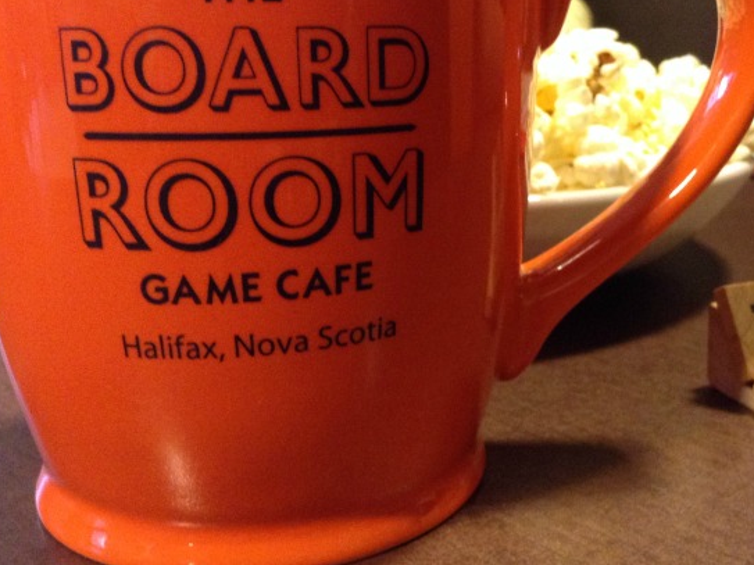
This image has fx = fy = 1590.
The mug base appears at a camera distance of 26.0 centimeters.
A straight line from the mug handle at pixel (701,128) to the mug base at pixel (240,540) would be 11.0 centimeters long.
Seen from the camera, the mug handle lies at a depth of 29.2 centimeters.
